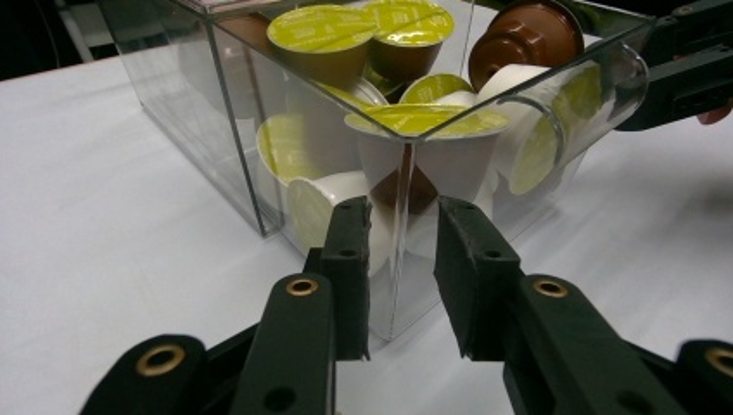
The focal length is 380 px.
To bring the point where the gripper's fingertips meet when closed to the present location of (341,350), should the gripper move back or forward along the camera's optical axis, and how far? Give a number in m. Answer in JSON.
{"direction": "back", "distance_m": 0.030}

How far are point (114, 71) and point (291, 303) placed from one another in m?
0.465

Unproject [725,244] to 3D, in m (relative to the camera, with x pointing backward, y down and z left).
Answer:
(-0.274, 0.027, -0.264)

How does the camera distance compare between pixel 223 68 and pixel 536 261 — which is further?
pixel 536 261

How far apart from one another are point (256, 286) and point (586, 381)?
0.198 m

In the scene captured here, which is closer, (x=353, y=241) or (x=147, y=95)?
(x=353, y=241)

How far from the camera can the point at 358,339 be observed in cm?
8.4

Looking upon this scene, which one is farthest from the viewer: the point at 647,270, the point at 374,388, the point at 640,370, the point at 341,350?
the point at 647,270

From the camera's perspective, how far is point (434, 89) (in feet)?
0.780

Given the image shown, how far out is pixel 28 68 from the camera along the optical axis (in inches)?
49.51

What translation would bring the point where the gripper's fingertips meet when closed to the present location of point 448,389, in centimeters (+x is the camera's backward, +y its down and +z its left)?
(-8.1, 8.7, -3.3)

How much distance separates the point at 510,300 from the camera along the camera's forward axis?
3.05 inches

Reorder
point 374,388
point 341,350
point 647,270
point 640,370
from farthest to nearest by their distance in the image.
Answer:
point 647,270
point 374,388
point 341,350
point 640,370

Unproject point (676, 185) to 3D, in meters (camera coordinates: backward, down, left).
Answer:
(-0.322, -0.019, -0.268)

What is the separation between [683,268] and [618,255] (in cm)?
4.3

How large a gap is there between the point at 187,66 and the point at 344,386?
19.7 cm

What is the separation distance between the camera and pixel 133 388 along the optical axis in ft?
0.176

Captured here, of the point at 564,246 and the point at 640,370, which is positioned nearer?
the point at 640,370

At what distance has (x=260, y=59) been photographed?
0.174 m

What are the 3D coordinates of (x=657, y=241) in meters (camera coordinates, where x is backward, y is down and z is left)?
(-0.278, 0.025, -0.217)

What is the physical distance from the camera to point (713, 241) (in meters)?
0.277

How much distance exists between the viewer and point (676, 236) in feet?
0.923

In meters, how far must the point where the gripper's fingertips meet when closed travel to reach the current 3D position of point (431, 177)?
0.021

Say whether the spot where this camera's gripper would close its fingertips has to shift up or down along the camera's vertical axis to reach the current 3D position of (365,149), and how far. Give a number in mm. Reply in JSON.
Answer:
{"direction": "up", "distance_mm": 27}

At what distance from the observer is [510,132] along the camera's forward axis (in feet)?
0.508

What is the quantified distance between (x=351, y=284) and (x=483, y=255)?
29 mm

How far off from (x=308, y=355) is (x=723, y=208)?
387 mm
